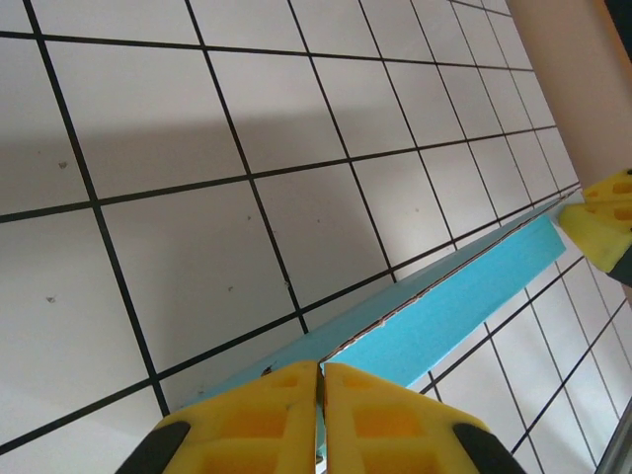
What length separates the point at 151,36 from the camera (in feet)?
0.84

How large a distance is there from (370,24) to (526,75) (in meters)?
0.36

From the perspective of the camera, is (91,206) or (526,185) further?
(526,185)

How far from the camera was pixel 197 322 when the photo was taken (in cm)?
22.7

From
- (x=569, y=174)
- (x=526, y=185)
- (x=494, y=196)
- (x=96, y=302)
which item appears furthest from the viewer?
(x=569, y=174)

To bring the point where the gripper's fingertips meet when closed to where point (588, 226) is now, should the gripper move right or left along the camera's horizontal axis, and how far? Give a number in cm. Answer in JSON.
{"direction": "right", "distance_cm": 14.6}

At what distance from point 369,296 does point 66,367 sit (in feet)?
0.67

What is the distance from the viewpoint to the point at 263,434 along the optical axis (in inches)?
2.75

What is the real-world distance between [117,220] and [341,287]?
0.16 metres

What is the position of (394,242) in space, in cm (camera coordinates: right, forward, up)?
(7.0, 34.1, -0.3)

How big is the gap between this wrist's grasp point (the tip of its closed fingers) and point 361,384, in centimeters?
1.8

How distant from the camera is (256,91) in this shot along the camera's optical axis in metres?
0.30

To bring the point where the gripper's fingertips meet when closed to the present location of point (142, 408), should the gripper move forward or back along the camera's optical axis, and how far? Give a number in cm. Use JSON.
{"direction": "forward", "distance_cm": 10.6}

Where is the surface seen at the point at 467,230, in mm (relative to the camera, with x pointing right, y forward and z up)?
(161, 410, 9)

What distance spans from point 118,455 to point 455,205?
358 millimetres

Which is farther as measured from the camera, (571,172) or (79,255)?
(571,172)

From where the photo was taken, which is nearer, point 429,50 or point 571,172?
point 429,50

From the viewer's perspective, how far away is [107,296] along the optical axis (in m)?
0.20

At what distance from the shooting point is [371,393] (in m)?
0.07

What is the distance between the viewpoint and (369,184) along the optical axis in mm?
342

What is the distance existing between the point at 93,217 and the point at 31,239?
0.03 metres

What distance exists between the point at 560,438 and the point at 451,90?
0.41m

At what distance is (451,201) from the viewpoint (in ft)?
1.34

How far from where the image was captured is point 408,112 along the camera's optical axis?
40.4cm

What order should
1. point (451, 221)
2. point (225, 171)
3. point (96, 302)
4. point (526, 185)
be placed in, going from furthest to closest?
point (526, 185) > point (451, 221) > point (225, 171) > point (96, 302)

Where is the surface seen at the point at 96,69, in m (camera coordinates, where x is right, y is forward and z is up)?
(-0.130, 0.230, 0.101)

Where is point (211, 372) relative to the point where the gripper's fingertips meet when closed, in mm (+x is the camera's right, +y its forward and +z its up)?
(-60, 131, -43)
